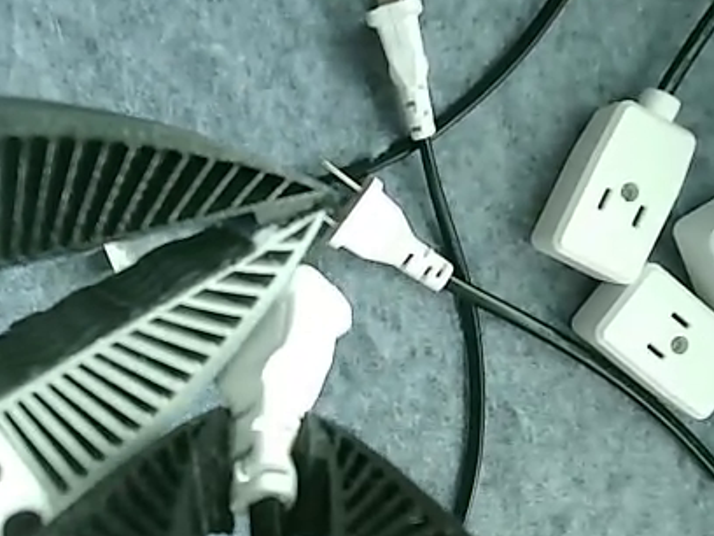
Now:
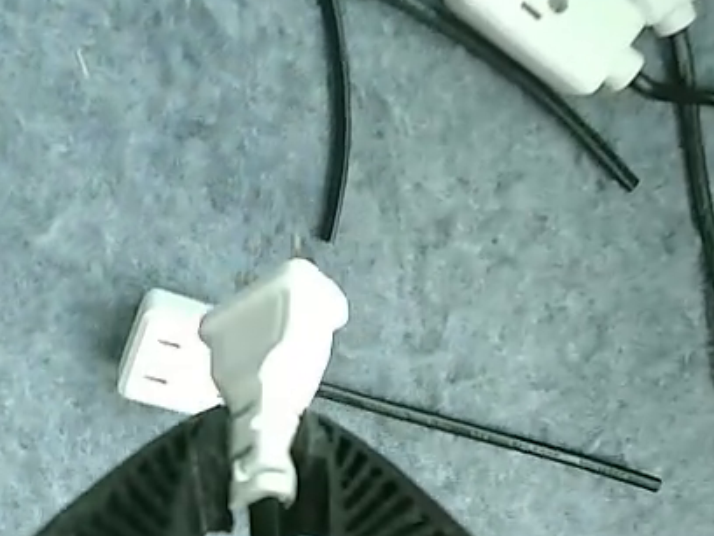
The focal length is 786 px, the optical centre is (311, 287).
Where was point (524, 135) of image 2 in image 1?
[634, 440]
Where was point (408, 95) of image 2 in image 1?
[535, 406]
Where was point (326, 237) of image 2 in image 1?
hidden
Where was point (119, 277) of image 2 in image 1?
out of view
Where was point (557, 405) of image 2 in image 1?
out of view
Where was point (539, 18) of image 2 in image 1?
[663, 357]
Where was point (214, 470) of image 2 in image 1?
on the gripper
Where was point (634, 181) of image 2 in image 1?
out of view
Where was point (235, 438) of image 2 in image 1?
on the gripper
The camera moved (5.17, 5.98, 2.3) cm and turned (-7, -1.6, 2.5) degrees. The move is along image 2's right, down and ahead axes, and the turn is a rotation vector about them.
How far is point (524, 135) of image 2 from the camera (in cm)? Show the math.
Same point in image 1: (634, 440)
Lens distortion: small
Corrected for the turn = (634, 440) rotated by (7, 1.6, -2.5) degrees = (659, 329)
Parallax in y = 329 - 135 = 194 px
Pixels from centre = 329 - 287 = 42 px
Depth = (focal length * move down - pixels from centre * move ahead) / parallax = (786 * 5.98 - 42 * 2.3) / 194 = (4700.28 - 96.6) / 194 = 4603.68 / 194 = 23.7 cm
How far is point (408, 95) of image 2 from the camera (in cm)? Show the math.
Same point in image 1: (535, 406)
Lens distortion: small
Corrected for the turn = (535, 406) rotated by (7, 1.6, -2.5) degrees = (559, 299)
Parallax in y = 299 - 95 = 204 px
Pixels from centre = 299 - 287 = 12 px
Depth = (focal length * move down - pixels from centre * move ahead) / parallax = (786 * 5.98 - 12 * 2.3) / 204 = (4700.28 - 27.6) / 204 = 4672.68 / 204 = 22.9 cm
